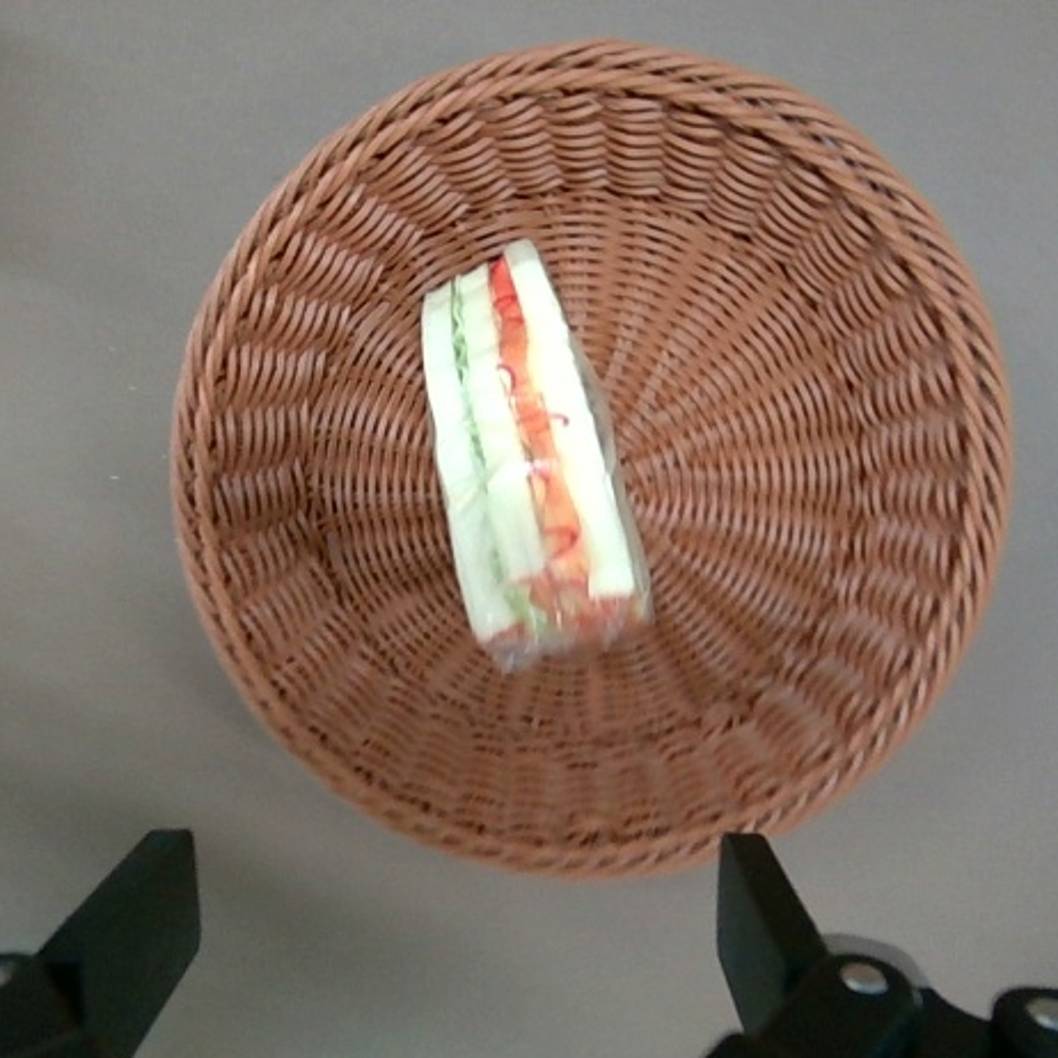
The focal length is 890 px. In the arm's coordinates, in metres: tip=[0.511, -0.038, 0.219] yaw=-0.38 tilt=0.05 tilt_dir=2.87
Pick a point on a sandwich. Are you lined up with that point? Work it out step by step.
Sandwich: at (530, 447)
Where the gripper would land: (523, 599)
Offset right in the picture ~ 0.008 m
Offset up in the picture ~ 0.068 m
Picture right, in the arm's axes = (cos(yaw), sin(yaw)) = (cos(-0.38), sin(-0.38)) = (0.929, -0.371)
Picture up, in the arm's axes = (-sin(yaw), cos(yaw)) = (0.371, 0.929)
Move = offset right * picture right + offset up * picture up = 0.008 * (0.929, -0.371) + 0.068 * (0.371, 0.929) = (0.033, 0.060) m
Goal = tip + move = (0.511, -0.038) + (0.033, 0.060) = (0.544, 0.022) m
Distance to move = sqrt(0.033**2 + 0.060**2) = 0.068 m
Lined up (within 0.02 m)? 0.068 >= 0.02, so no
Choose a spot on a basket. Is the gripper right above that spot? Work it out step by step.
Basket: at (823, 456)
Where the gripper would land: (523, 599)
Offset right in the picture ~ 0.117 m
Offset up in the picture ~ 0.060 m
Picture right, in the arm's axes = (cos(yaw), sin(yaw)) = (cos(-0.38), sin(-0.38)) = (0.929, -0.371)
Picture up, in the arm's axes = (-sin(yaw), cos(yaw)) = (0.371, 0.929)
Move = offset right * picture right + offset up * picture up = 0.117 * (0.929, -0.371) + 0.060 * (0.371, 0.929) = (0.131, 0.012) m
Goal = tip + move = (0.511, -0.038) + (0.131, 0.012) = (0.642, -0.026) m
Distance to move = sqrt(0.131**2 + 0.012**2) = 0.132 m
Lined up (within 0.02 m)? 0.132 >= 0.02, so no
